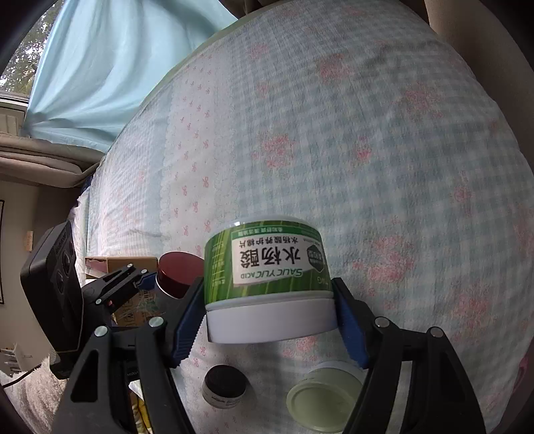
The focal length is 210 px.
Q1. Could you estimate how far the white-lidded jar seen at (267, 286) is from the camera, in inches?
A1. roughly 3.0 inches

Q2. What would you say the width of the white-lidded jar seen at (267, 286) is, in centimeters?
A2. roughly 5.9 centimeters

